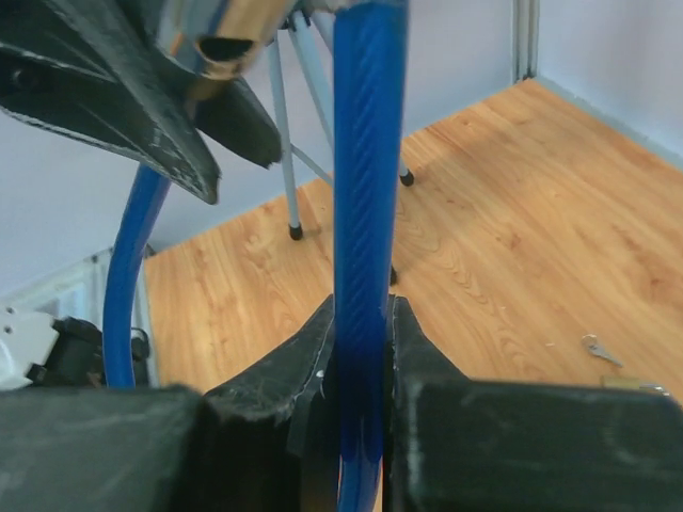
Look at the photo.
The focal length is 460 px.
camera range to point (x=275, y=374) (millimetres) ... 85
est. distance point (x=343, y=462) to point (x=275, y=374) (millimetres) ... 36
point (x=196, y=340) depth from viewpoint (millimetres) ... 594
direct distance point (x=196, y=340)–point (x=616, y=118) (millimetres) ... 672
